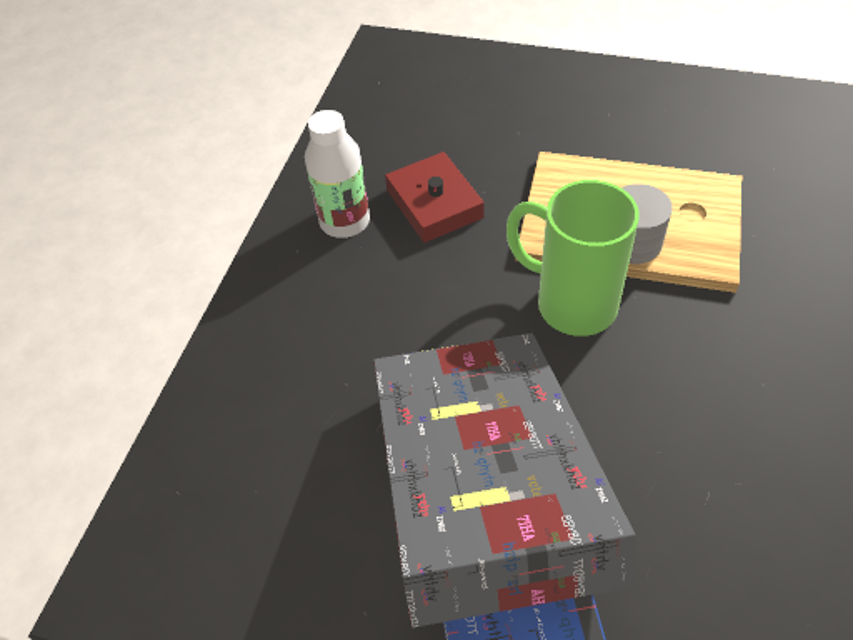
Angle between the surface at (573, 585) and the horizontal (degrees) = 64
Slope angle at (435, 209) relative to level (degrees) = 0
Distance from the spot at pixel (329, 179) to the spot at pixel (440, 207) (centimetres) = 11
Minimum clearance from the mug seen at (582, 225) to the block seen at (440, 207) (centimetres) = 7
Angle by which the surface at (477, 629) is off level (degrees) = 0
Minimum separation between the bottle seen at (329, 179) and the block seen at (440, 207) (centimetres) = 3
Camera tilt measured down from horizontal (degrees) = 53
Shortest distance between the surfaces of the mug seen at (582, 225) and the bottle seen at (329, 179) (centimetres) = 14
